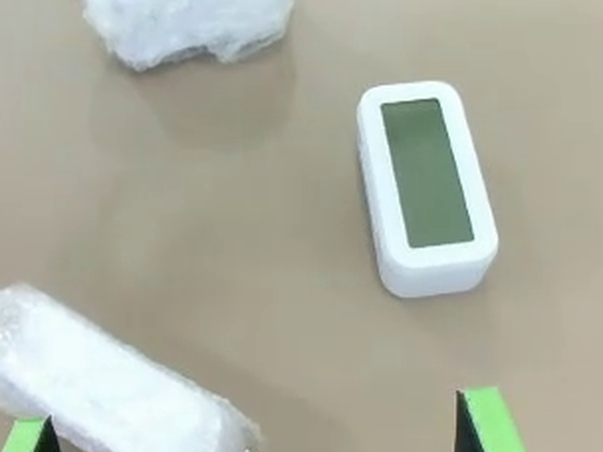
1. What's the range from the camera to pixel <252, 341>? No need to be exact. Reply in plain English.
Along the camera's viewing axis, pixel <252, 341> is 45 centimeters out.
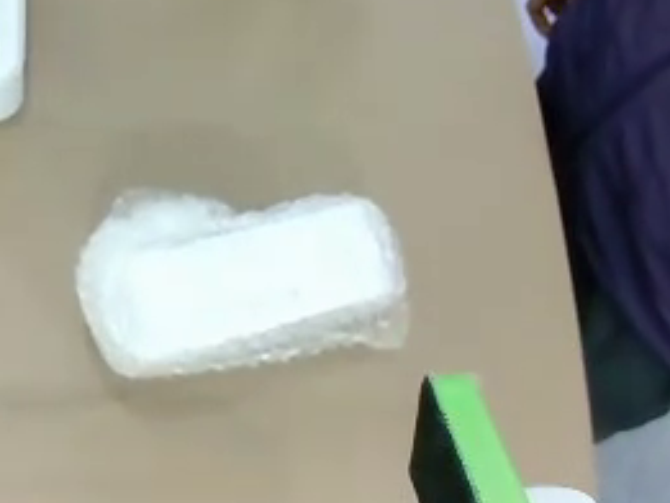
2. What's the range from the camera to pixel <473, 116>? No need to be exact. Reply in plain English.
Along the camera's viewing axis, pixel <473, 116> is 60 centimeters out.
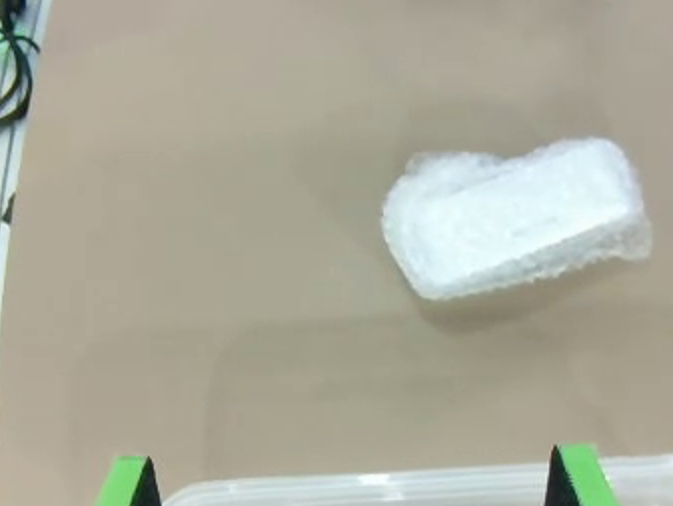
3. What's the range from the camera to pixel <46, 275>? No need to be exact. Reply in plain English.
Along the camera's viewing axis, pixel <46, 275> is 53 centimeters out.
